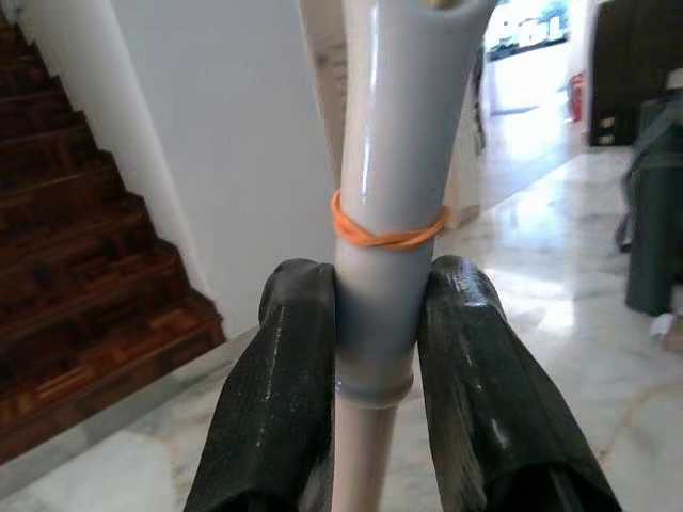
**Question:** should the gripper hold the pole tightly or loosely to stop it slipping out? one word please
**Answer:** tightly

**Question:** Is the spot at pixel (370, 414) at a shallower depth than the point at (386, 193)? (Y/N)
**Answer:** N.

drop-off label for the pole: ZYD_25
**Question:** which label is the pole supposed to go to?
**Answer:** ZYD_25

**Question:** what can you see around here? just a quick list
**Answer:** pale pole, orange band, gripper fingers, wooden stairs, shiny floor

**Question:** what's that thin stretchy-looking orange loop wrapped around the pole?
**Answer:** it looks like a rubber band.

**Question:** Camera-to-spot at pixel (356, 161) range in centimeters? Leave out the unit.
**Answer:** 7.6

